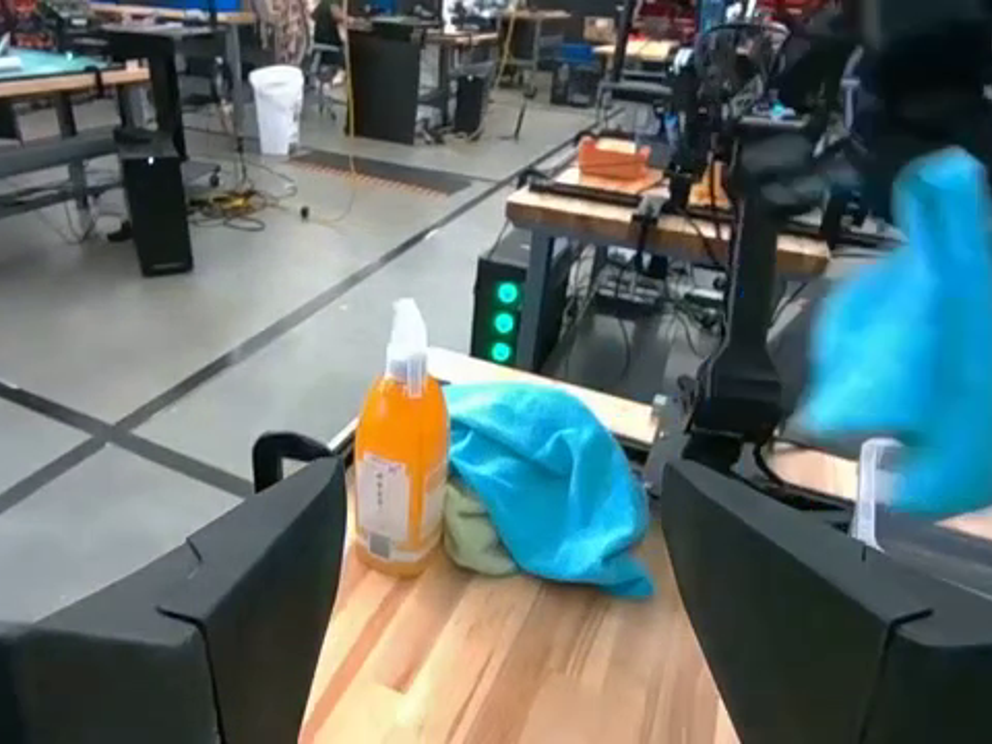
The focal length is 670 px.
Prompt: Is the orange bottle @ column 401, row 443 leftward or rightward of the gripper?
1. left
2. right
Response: 1

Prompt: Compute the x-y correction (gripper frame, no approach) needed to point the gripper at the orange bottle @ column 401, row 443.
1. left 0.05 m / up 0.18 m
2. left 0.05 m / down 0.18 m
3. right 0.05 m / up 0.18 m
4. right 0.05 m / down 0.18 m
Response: 2

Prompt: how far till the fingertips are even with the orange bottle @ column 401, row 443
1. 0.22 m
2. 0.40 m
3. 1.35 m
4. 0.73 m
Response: 2

